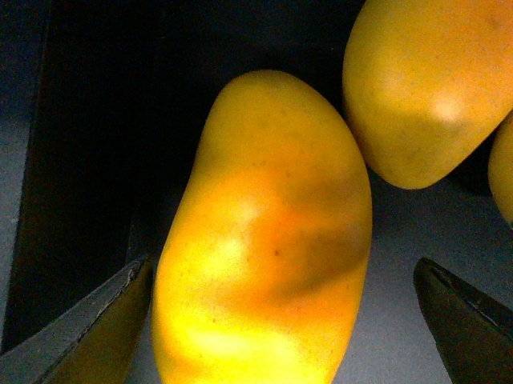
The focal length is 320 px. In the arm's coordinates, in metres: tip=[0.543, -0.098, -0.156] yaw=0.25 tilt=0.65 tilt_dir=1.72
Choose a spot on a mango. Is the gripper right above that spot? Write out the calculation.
Mango: at (261, 208)
Spot straight below the gripper: (281, 267)
Gap right in the picture ≈ -0.009 m
Gap up in the picture ≈ 0.016 m
Picture right, in the arm's axes = (cos(yaw), sin(yaw)) = (cos(0.25), sin(0.25)) = (0.969, 0.247)
Picture up, in the arm's axes = (-sin(yaw), cos(yaw)) = (-0.247, 0.969)
Move = gap right × picture right + gap up × picture up = -0.009 × (0.969, 0.247) + 0.016 × (-0.247, 0.969) = (-0.013, 0.013) m
Target = tip + move = (0.543, -0.098) + (-0.013, 0.013) = (0.530, -0.085) m
Length of the move = √((-0.013)² + 0.013²) = 0.018 m
Lined up (within 0.02 m)? 0.018 < 0.02, so yes
